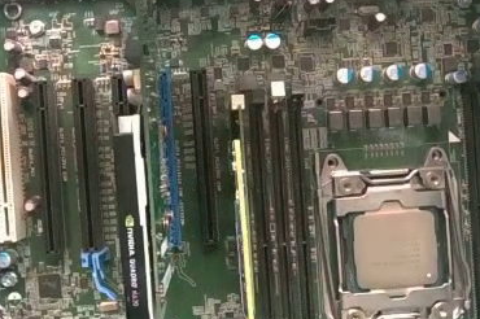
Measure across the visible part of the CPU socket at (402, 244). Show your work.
Actual size ~ 7.6 cm
Opposite edges: (320, 251), (462, 240)
Size in pixels = sqrt((462 - 320)**2 + (251 - 240)**2) = 142 px
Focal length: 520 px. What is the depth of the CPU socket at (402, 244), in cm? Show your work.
Depth = focal length * actual size / size in pixels = 520 * 7.6 / 142 = 27.8 cm
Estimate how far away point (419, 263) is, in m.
0.268
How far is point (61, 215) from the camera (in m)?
0.271
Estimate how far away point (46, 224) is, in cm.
26.2
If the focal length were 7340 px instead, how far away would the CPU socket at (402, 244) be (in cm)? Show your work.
Depth = focal length * actual size / size in pixels = 7340 * 7.6 / 142 = 392.8 cm
